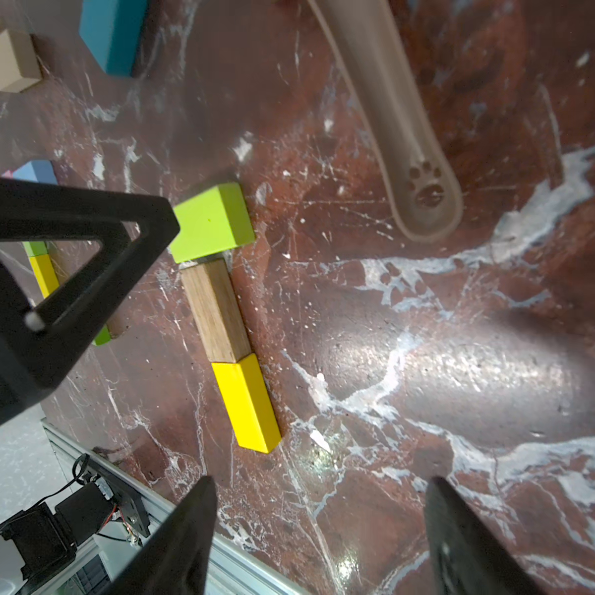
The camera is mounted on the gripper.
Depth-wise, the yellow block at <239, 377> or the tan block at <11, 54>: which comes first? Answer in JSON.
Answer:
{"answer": "yellow block"}
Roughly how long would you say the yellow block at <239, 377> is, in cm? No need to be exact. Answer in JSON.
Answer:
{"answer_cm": 6}
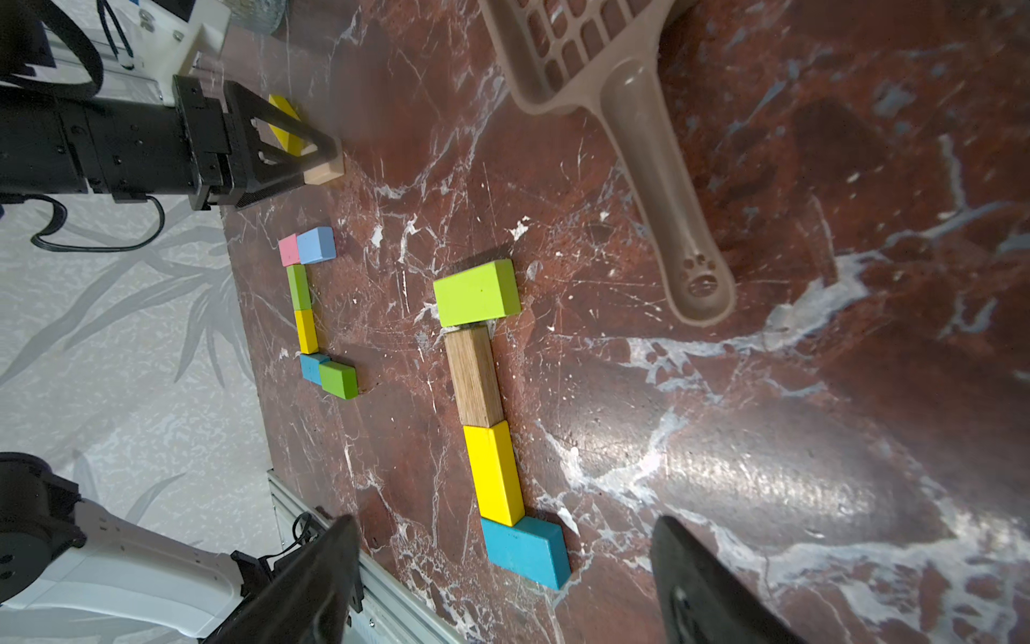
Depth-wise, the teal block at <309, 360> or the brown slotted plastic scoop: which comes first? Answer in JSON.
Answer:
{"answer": "brown slotted plastic scoop"}
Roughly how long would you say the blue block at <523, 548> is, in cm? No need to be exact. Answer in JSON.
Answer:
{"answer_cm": 6}
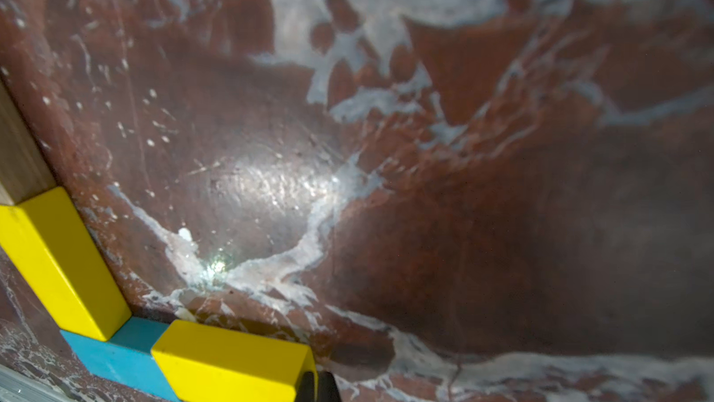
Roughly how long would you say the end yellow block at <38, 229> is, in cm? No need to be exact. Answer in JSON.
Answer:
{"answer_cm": 6}
